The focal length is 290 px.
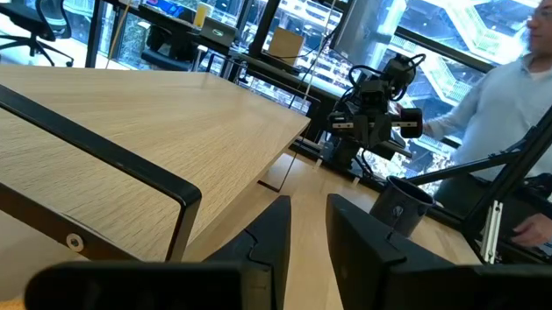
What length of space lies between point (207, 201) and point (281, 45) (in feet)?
3.914

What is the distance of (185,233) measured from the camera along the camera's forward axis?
9.6 centimetres

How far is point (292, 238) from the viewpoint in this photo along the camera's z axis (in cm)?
41.1

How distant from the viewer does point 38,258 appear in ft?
0.784

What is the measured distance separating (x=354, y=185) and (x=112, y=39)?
301.8cm

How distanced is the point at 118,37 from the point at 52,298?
348.4cm

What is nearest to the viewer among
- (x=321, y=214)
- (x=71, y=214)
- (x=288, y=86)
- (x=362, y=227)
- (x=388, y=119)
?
(x=362, y=227)

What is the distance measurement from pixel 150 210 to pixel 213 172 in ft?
0.196

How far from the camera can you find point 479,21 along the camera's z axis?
2.410m

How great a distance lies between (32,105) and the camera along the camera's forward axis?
0.329ft

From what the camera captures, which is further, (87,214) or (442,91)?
(442,91)

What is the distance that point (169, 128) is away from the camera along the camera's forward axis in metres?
0.215

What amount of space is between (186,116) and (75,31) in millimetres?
3448

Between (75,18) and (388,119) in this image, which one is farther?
(75,18)

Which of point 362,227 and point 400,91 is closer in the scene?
point 362,227

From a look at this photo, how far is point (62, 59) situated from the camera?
2.772 m

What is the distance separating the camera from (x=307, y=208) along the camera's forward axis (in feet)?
1.677

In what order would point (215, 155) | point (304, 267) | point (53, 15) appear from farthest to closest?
point (53, 15), point (304, 267), point (215, 155)

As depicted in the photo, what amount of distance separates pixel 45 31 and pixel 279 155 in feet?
10.503

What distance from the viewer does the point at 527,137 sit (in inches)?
24.37

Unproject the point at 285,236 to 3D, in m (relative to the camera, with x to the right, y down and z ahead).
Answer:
(0.003, 0.021, 0.074)

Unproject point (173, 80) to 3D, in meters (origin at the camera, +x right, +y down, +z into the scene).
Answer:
(-0.125, -0.092, 0.349)

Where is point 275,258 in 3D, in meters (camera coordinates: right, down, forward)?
(0.000, 0.023, 0.061)
